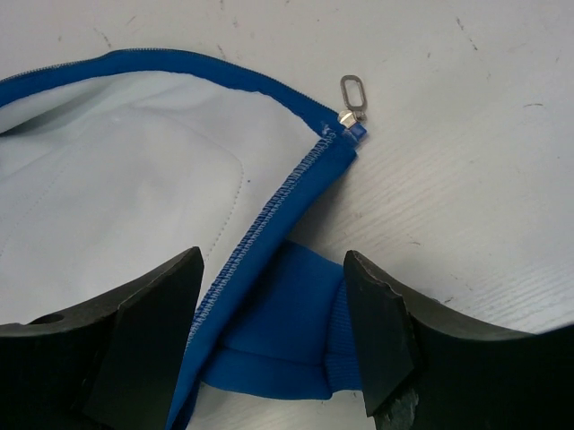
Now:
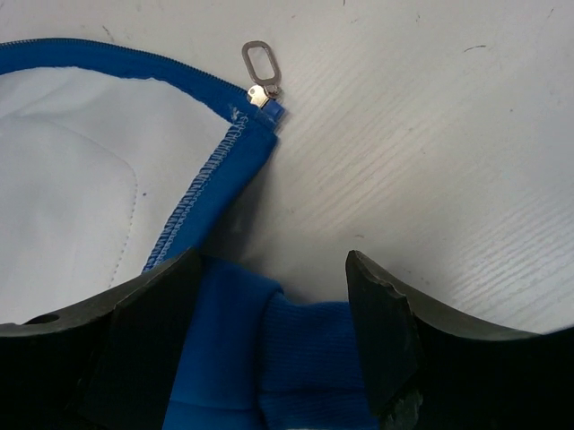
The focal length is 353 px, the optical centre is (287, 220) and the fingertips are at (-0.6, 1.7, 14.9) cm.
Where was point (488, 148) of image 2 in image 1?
[535, 185]
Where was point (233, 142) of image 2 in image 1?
[321, 152]
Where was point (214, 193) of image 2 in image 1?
[304, 189]
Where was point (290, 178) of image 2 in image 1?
[363, 188]
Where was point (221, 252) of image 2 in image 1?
[303, 239]
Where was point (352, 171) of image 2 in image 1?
[417, 189]
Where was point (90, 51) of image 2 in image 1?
[203, 63]
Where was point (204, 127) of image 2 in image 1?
[299, 137]
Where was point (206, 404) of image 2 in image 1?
[279, 356]
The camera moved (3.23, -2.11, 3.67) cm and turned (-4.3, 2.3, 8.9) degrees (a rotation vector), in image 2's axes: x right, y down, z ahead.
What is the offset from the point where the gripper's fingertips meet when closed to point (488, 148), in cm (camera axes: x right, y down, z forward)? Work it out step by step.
In image 1: (535, 185)
Lens distortion: small
Without the rotation = (535, 185) rotated by (4.3, -2.3, -8.9) degrees = (508, 123)
Shift in y = 123 - 148 = -25 px
Pixels from centre = 123 - 220 = -97 px
Depth = (focal length * move down - pixels from centre * move ahead) / shift = (353 * (-2.11) - (-97) * 3.67) / (-25) = (-744.83 - (-355.99)) / (-25) = -388.84 / (-25) = 15.6 cm
Right of the camera = (x - centre x) * depth / focal length = (488 - 287) * 15.6 / 353 = 8.9 cm
Down from the camera = (y - centre y) * depth / focal length = (148 - 220) * 15.6 / 353 = -3.2 cm
From the fingertips = (right, down, depth) - fingertips = (8.9, -3.2, 15.6) - (-0.6, 1.7, 14.9) = (9.5, -4.9, 0.7) cm
If I closed now, would that point be between the fingertips? no
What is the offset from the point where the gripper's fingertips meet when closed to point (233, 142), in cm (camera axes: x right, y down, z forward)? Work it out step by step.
In image 1: (321, 152)
Lens distortion: small
Without the rotation = (321, 152) rotated by (4.3, -2.3, -8.9) degrees = (294, 121)
Shift in x = 294 - 233 = 61 px
Pixels from centre = 294 - 287 = 7 px
Depth = (focal length * move right - pixels from centre * move ahead) / shift = (353 * 3.23 - 7 * 3.67) / 61 = (1140.19 - 25.69) / 61 = 1114.5 / 61 = 18.3 cm
Right of the camera = (x - centre x) * depth / focal length = (233 - 287) * 18.3 / 353 = -2.8 cm
Down from the camera = (y - centre y) * depth / focal length = (142 - 220) * 18.3 / 353 = -4.0 cm
From the fingertips = (right, down, depth) - fingertips = (-2.8, -4.0, 18.3) - (-0.6, 1.7, 14.9) = (-2.2, -5.7, 3.4) cm
If I closed now, would that point be between the fingertips? no
